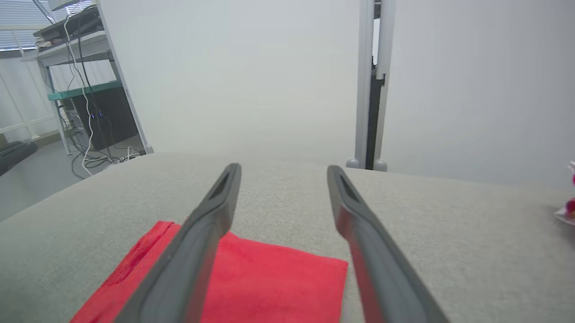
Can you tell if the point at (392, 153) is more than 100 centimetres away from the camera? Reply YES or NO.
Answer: NO.
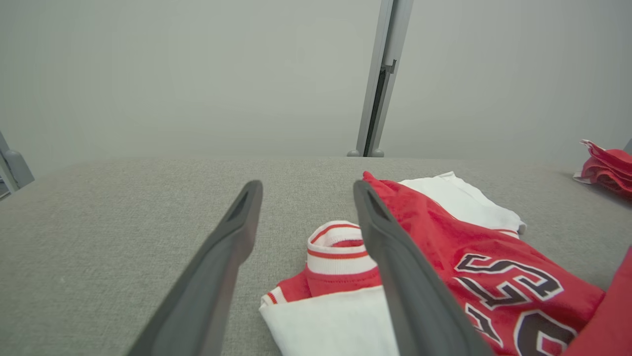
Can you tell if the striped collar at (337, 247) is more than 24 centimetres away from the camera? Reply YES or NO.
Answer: NO.
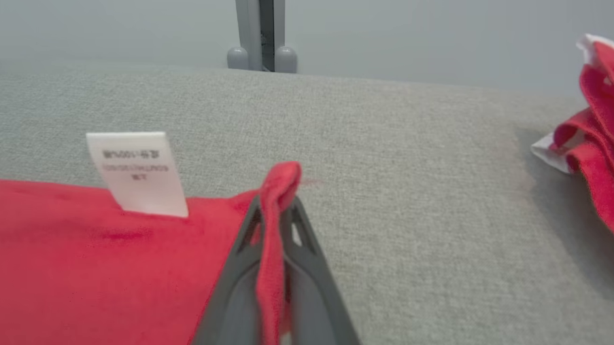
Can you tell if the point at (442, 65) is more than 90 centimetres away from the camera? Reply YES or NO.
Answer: NO.
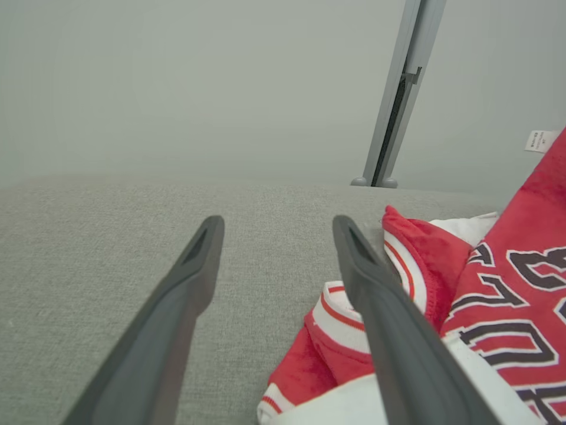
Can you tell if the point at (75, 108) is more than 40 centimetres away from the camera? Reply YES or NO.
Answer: YES.
